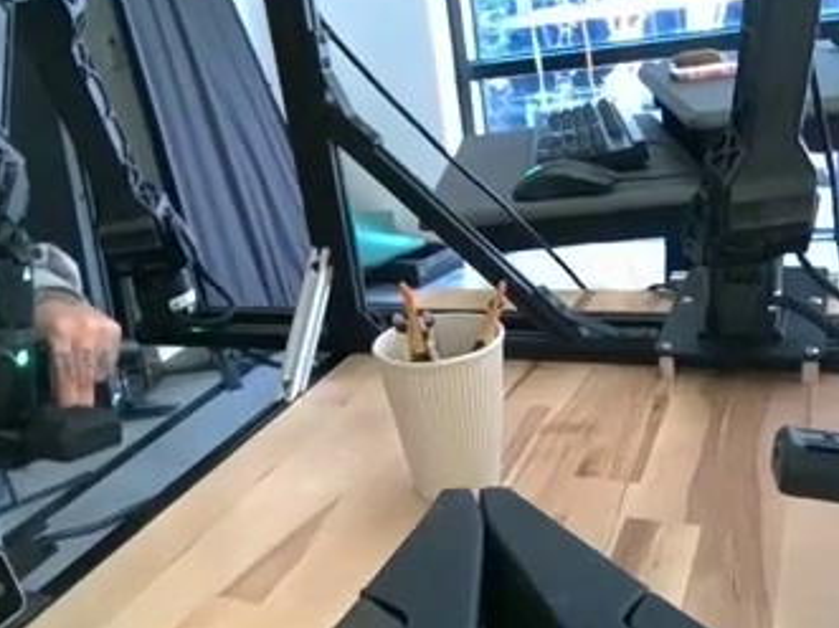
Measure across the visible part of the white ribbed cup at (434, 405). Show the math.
True size ≈ 6.9 cm
Endpoints: (393, 414), (502, 392)
Apparent size = sqrt((502 - 393)^2 + (414 - 392)^2) = 111 px
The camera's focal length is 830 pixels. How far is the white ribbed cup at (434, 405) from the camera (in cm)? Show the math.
Depth = focal length * true size / apparent size = 830 * 6.9 / 111 = 51.6 cm
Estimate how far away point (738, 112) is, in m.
0.58
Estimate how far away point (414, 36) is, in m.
3.50
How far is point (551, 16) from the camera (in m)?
3.48
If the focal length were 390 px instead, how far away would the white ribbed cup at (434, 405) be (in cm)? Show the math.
Depth = focal length * true size / apparent size = 390 * 6.9 / 111 = 24.2 cm
